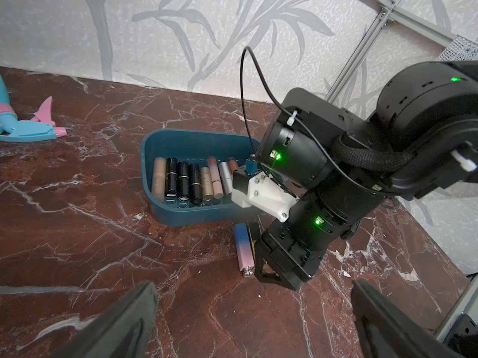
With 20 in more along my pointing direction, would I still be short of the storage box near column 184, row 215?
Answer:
No.
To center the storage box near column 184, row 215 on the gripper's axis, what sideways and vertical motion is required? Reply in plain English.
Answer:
Aligning the claw with the storage box near column 184, row 215 in the gripper frame takes 3.8 in to the left and 3.4 in down.
